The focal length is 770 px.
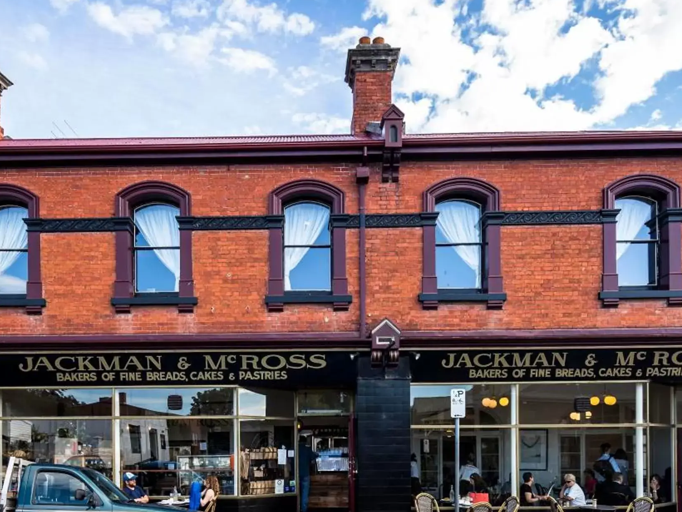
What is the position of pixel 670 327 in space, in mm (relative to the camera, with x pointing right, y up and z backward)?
(6029, -1316, -14617)

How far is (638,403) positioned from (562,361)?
1726 mm

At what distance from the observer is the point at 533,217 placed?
48.3ft

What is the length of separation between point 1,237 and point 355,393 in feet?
24.5

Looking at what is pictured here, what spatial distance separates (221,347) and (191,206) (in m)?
2.73

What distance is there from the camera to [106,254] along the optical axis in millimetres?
14439

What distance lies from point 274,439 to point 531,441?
4.97 m

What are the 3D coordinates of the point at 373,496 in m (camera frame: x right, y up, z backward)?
(0.57, -4.39, -14.10)

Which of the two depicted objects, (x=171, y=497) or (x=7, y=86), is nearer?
(x=171, y=497)

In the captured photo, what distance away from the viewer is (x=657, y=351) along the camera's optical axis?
14565 mm

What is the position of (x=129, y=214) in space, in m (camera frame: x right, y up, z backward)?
(-4.06, 0.79, -14.52)

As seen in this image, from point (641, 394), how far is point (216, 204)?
876 centimetres

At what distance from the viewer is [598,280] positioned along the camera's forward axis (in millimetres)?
14709

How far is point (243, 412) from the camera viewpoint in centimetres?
1466

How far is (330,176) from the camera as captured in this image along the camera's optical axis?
580 inches

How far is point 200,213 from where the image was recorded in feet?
47.8

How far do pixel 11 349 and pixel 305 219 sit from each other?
6029 mm

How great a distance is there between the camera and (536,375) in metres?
14.6

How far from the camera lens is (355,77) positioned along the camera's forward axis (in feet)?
53.2
